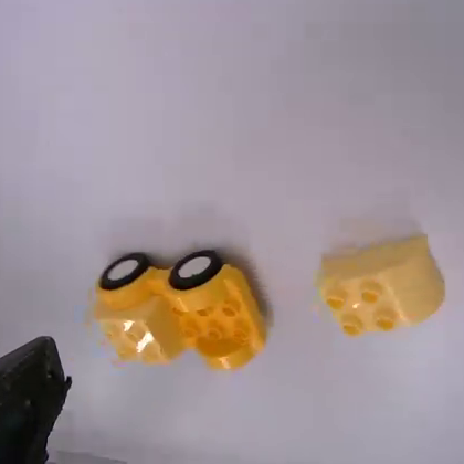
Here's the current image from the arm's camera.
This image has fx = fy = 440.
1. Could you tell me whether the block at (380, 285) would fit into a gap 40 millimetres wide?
no
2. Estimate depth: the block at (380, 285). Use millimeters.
roughly 177 millimetres
